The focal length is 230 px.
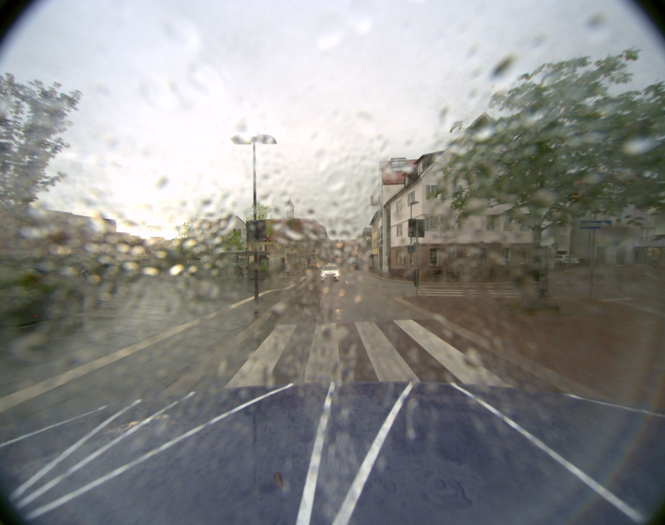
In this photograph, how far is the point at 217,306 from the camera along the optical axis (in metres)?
8.96

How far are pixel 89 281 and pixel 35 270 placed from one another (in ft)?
80.8

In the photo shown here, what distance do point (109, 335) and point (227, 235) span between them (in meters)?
60.3

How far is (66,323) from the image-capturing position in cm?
640

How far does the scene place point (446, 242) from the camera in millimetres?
19512

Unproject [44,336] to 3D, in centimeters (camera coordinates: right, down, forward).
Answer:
(-654, 161, 529)

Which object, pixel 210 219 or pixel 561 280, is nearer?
pixel 561 280

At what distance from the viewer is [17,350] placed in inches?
173

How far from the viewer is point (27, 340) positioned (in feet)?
17.2

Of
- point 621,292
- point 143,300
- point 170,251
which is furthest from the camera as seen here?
point 170,251

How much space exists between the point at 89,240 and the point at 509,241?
62.0 m

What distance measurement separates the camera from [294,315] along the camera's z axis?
7.87 metres

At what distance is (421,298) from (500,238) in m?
13.7

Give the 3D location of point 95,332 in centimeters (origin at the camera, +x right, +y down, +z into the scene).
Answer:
(-569, 160, 557)

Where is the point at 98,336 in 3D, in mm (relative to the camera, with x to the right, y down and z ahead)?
(-5302, 1618, 5255)

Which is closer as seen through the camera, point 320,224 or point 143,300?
point 143,300

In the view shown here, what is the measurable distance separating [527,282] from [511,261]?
16.7m

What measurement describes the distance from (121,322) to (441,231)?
2016 centimetres

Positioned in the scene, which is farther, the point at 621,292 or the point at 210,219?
the point at 210,219

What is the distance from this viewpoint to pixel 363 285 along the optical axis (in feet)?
59.2

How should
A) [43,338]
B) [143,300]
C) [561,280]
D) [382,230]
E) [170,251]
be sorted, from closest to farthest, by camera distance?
[43,338] < [143,300] < [561,280] < [382,230] < [170,251]

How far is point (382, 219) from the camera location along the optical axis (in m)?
33.5

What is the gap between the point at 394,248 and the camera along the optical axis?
26.7 m
